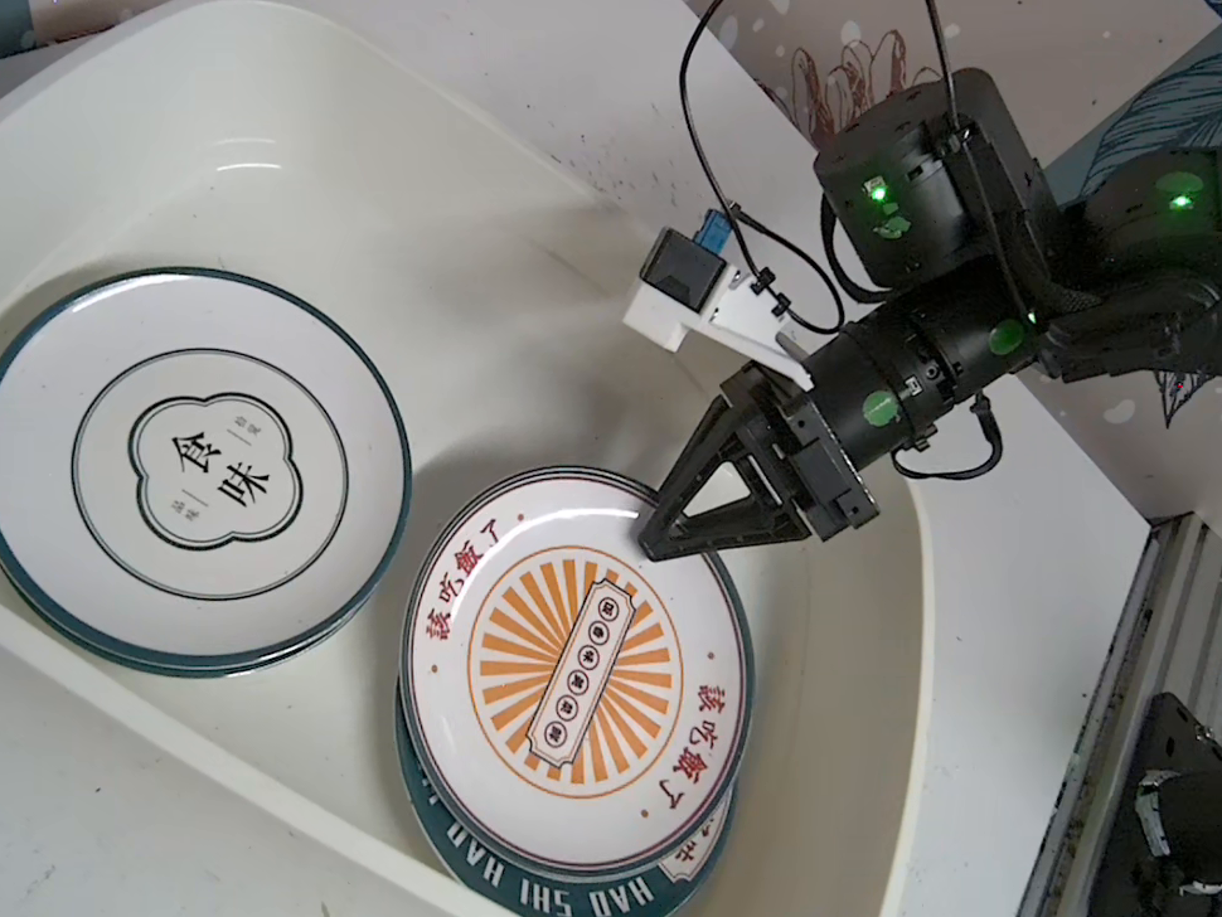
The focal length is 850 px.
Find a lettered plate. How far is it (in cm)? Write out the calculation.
Position in the image: (185, 427)
Opposite edges: (190, 270), (190, 674)
Size in the image = 674 - 270 = 404 px
Physical size ≈ 17.9 cm
Depth = focal length * physical size / size in the image = 850 * 17.9 / 404 = 37.7 cm
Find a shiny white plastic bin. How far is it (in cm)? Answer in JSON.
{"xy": [219, 139], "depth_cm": 44.8}
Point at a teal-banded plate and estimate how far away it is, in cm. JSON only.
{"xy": [597, 910], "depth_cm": 37.7}
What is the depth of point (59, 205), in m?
0.383
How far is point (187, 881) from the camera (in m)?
0.333
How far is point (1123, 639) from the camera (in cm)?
64.7
